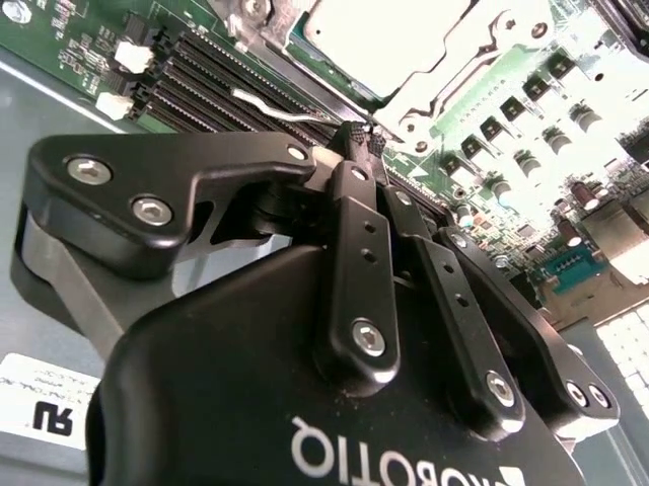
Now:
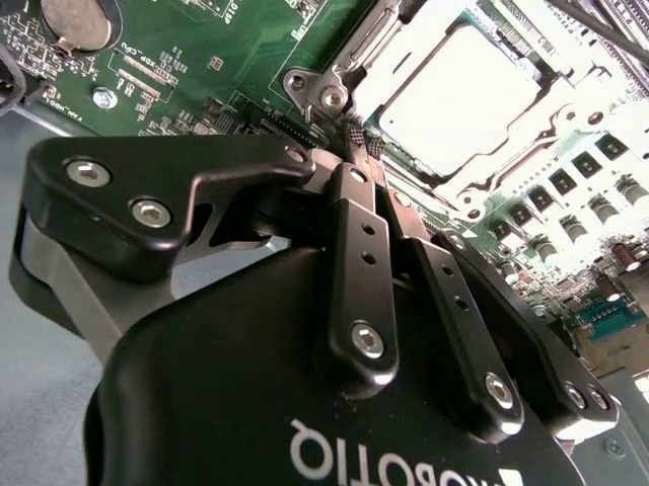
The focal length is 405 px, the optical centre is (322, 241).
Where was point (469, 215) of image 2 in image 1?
[416, 149]
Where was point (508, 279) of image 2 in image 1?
[463, 222]
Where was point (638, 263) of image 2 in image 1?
[597, 201]
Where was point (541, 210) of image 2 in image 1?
[490, 140]
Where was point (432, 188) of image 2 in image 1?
[371, 114]
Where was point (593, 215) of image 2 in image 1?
[548, 147]
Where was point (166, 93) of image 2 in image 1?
[82, 5]
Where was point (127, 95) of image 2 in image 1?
[40, 8]
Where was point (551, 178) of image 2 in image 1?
[500, 106]
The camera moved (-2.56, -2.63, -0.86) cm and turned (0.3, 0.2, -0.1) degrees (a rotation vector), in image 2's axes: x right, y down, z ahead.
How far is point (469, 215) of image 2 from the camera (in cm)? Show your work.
Match in image 1: (416, 149)
Lens distortion: small
Corrected for the turn = (416, 149) rotated by (-0.3, -0.2, 0.1) degrees = (415, 151)
Shift in y = 151 - 215 = -64 px
Pixels from centre = 151 - 241 = -90 px
Depth = (focal length * move down - pixels from centre * move ahead) / shift = (405 * (-2.63) - (-90) * (-0.86)) / (-64) = (-1065.15 - 77.4) / (-64) = -1142.55 / (-64) = 17.9 cm
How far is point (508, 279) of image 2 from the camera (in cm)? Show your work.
Match in image 1: (463, 222)
Lens distortion: small
Corrected for the turn = (463, 222) rotated by (-0.3, -0.2, 0.1) degrees = (461, 224)
Shift in y = 224 - 279 = -55 px
Pixels from centre = 224 - 241 = -17 px
Depth = (focal length * move down - pixels from centre * move ahead) / shift = (405 * (-2.63) - (-17) * (-0.86)) / (-55) = (-1065.15 - 14.62) / (-55) = -1079.77 / (-55) = 19.6 cm
